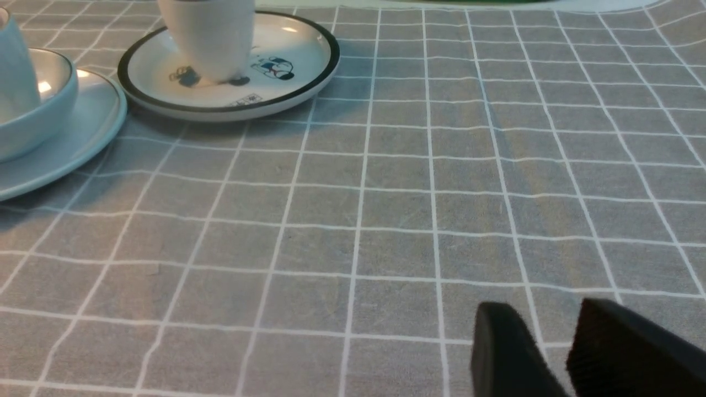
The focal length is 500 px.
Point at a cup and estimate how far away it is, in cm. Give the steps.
Location: (209, 23)
Opposite edges: (174, 41), (252, 41)
Size in the image = 252 − 174 = 78 px
True size ≈ 6.2 cm
Depth = focal length × true size ÷ size in the image = 500 × 6.2 ÷ 78 = 39.7 cm
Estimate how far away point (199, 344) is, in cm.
25.1
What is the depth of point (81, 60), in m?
0.478
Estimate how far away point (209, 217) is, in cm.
31.9
